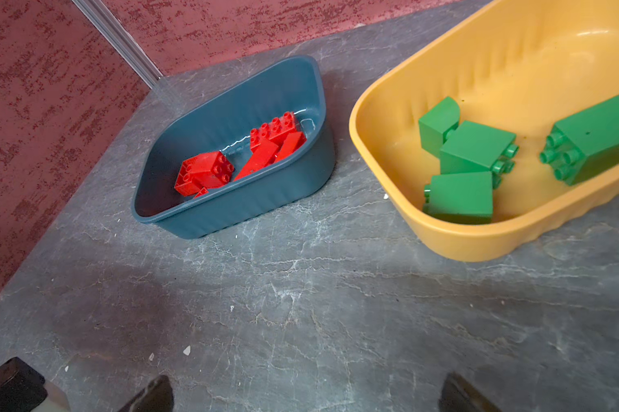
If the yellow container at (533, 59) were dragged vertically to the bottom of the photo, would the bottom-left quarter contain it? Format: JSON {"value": "no"}
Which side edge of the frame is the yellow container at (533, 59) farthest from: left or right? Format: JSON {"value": "left"}
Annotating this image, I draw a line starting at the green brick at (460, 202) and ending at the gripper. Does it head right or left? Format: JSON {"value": "left"}
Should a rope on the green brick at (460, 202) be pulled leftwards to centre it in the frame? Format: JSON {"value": "yes"}
